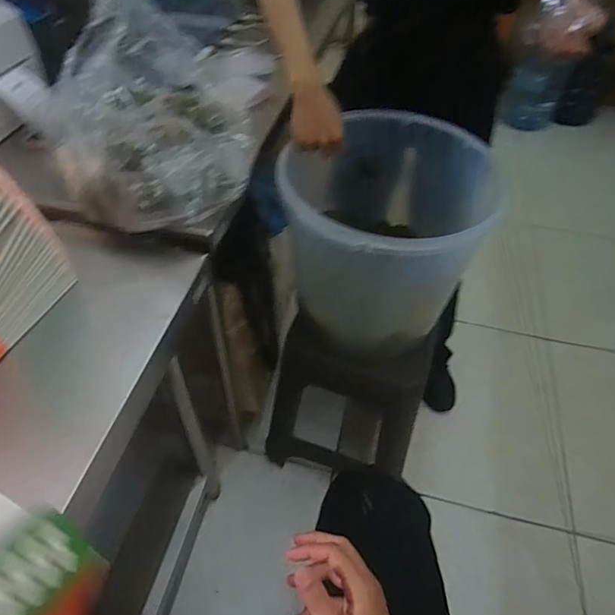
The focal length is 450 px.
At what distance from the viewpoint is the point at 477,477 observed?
1281mm

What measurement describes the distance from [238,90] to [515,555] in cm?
115.7

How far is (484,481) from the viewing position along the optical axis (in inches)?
50.14

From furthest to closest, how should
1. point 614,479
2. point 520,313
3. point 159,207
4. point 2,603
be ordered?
point 520,313 → point 614,479 → point 159,207 → point 2,603

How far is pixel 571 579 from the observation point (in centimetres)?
101.6

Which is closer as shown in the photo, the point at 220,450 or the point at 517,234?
the point at 220,450

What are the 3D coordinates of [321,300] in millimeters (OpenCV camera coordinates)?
(24, -13, 775)

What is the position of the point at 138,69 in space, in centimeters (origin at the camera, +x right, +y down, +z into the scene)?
(-25.0, -35.3, 65.4)

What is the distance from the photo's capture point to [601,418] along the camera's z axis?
1.287 m

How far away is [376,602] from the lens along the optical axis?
1.372ft

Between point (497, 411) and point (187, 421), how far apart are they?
0.896 meters

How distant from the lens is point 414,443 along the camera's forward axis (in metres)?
1.321

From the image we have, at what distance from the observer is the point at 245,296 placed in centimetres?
90.2

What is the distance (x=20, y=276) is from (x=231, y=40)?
0.751m

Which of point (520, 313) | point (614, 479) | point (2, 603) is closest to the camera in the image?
point (2, 603)

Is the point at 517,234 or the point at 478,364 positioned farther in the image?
the point at 517,234

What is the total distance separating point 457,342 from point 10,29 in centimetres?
121.9

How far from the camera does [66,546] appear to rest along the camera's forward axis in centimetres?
19.7

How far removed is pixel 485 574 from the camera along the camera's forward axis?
104.9 cm

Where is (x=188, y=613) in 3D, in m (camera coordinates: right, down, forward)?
(-0.266, 0.685, 1.024)

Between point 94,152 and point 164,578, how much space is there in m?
0.795

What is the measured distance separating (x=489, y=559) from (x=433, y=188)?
855mm

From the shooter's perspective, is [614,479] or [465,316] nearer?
[614,479]
